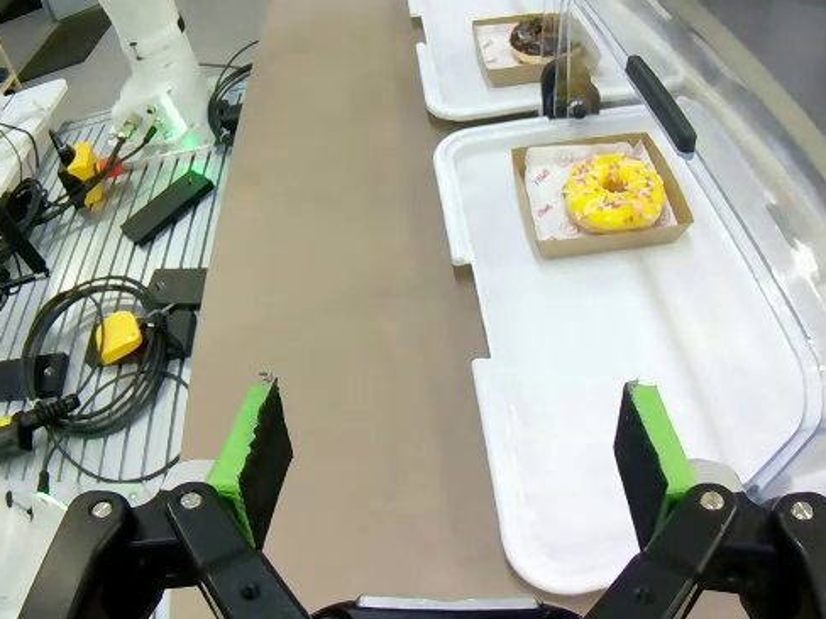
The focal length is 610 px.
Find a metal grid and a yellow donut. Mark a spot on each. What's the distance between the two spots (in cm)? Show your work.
Metal grid: at (82, 246), depth: about 85.9 cm
Yellow donut: at (613, 191), depth: about 54.1 cm
Offset in the image plane: about 71.1 cm
Depth offset = 85.9 - 54.1 = 31.8 cm
Total distance = sqrt(offset in the image plane^2 + depth offset^2) = sqrt(71.1^2 + 31.8^2) = 77.9 cm
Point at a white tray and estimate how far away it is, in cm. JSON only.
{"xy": [677, 318], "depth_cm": 46.3}
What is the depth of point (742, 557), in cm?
8.2
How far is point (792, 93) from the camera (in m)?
2.10
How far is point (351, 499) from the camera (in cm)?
40.1
